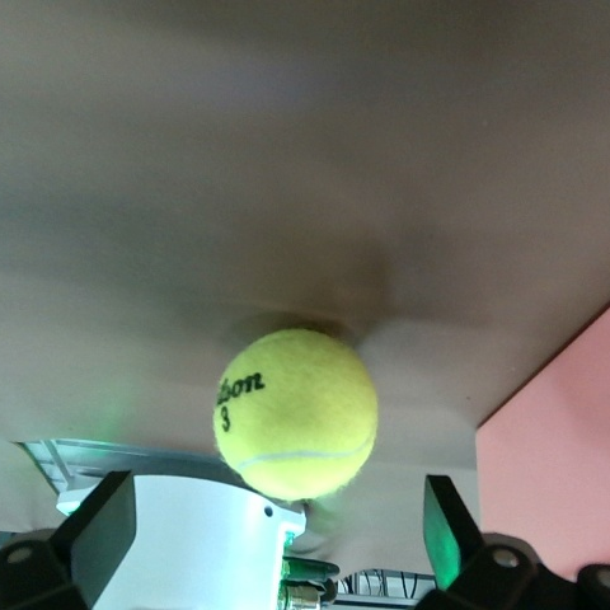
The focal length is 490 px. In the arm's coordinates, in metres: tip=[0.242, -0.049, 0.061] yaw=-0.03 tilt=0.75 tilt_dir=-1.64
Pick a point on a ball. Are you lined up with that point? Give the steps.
Ball: at (295, 412)
Where the gripper would land if lowered straight down: (287, 442)
Offset right in the image ≈ 0.003 m
Offset up in the image ≈ 0.006 m
Image right, in the arm's axes = (cos(yaw), sin(yaw)) = (cos(-0.03), sin(-0.03)) = (1.000, -0.030)
Image up, in the arm's axes = (-sin(yaw), cos(yaw)) = (0.030, 1.000)
Move = offset right · image right + offset up · image up = 0.003 · (1.000, -0.030) + 0.006 · (0.030, 1.000) = (0.003, 0.006) m
Goal = tip + move = (0.242, -0.049) + (0.003, 0.006) = (0.245, -0.043) m
Distance to move = √(0.003² + 0.006²) = 0.007 m
Lined up (within 0.02 m)? 0.007 < 0.02, so yes
